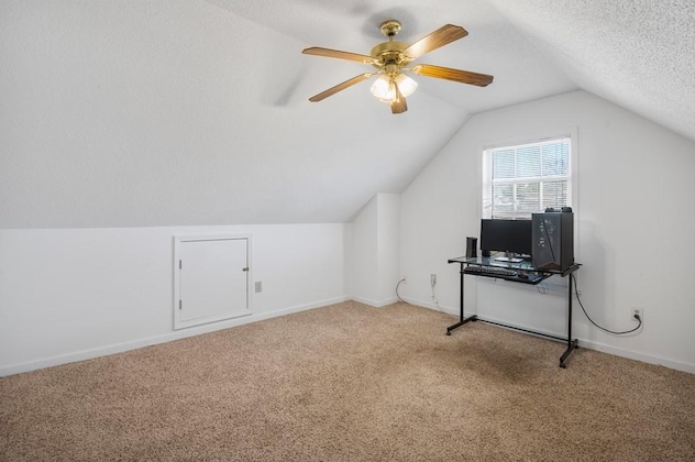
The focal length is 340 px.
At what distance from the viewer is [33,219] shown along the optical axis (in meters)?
2.57

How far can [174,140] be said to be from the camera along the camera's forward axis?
101 inches

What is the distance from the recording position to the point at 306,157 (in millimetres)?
3320

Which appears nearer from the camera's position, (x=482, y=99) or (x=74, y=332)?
(x=74, y=332)

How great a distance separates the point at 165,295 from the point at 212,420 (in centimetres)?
163

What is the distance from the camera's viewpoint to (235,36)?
212 centimetres

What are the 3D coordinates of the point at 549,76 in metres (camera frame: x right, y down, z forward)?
(1.66, -1.27, 2.83)

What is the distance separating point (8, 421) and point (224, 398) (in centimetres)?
118

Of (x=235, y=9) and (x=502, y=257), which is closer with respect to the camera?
(x=235, y=9)

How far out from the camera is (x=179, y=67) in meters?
2.16

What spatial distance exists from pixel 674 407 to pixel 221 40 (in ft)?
11.9

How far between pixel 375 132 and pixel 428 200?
4.38 ft

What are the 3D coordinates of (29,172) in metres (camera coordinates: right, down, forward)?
(-2.12, -0.39, 2.30)

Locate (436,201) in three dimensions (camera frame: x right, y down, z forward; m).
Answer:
(1.10, -0.36, 4.28)

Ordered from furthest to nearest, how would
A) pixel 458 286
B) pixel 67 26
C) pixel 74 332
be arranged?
pixel 458 286, pixel 74 332, pixel 67 26

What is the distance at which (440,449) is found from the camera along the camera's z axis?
1776 mm

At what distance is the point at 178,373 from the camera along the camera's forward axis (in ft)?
8.55

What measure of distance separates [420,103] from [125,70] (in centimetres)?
242

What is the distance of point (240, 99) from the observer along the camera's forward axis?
8.20ft

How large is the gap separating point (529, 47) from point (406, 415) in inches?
99.8

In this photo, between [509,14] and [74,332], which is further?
[74,332]

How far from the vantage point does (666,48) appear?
122 centimetres

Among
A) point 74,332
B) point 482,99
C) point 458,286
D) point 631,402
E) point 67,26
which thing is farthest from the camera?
point 458,286
